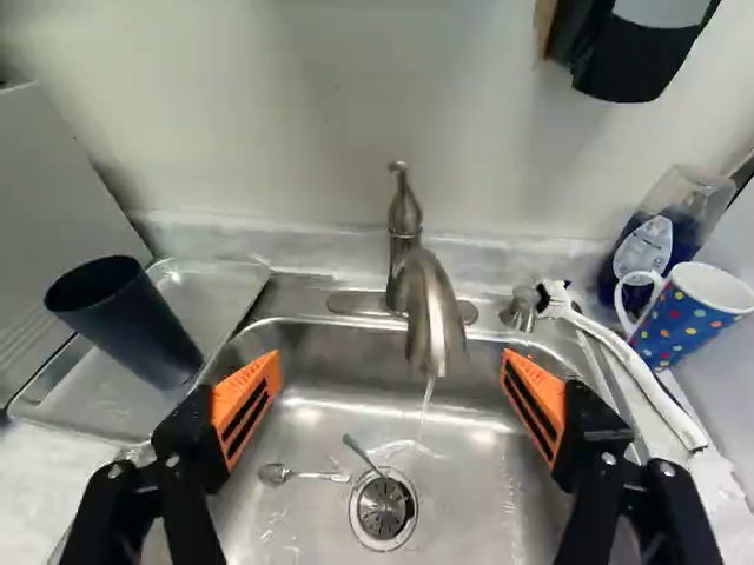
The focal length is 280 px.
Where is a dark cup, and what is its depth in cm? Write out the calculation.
Position in the image: (124, 321)
Endpoints: (106, 352), (155, 287)
Apparent size = sqrt((155 - 106)**2 + (352 - 287)**2) = 81 px
Physical size ~ 8.5 cm
Distance = focal length * physical size / apparent size = 280 * 8.5 / 81 = 29.4 cm
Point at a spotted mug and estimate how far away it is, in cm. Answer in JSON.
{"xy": [682, 321], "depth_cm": 33.3}
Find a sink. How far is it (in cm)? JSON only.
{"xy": [489, 472], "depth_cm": 48.1}
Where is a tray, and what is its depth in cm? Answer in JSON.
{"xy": [225, 296], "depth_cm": 51.0}
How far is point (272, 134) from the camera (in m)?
0.421
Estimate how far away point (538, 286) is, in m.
0.478
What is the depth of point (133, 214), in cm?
52.8
